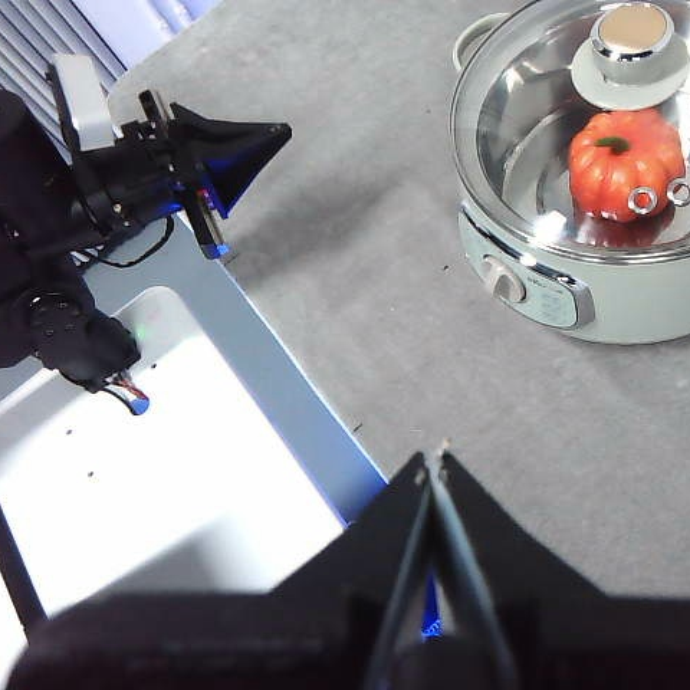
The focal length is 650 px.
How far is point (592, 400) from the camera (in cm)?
48.7
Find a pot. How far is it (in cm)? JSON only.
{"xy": [651, 295], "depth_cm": 40.5}
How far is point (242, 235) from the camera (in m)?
0.63
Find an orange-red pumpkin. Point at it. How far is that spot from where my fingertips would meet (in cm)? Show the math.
Where the fingertips would meet: pixel (432, 467), depth ≈ 13.4 cm
Orange-red pumpkin: pixel (623, 161), depth ≈ 43.9 cm
Forward = object depth − fingertip depth = 43.9 − 13.4 = 30.5 cm
Right of the fingertips ≈ 12.9 cm
Down from the fingertips ≈ -14.8 cm
Total distance = √(forward² + right² + down²) = √(30.5² + 12.9² + (-14.8)²) = 36.3 cm
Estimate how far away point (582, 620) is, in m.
0.06
